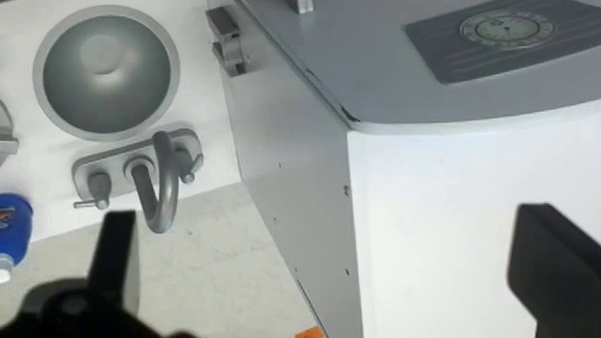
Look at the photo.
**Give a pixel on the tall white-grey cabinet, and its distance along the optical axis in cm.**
x=298, y=199, 59cm

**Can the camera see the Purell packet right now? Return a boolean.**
False

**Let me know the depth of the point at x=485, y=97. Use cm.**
43

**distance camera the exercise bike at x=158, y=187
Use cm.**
Not in the image.

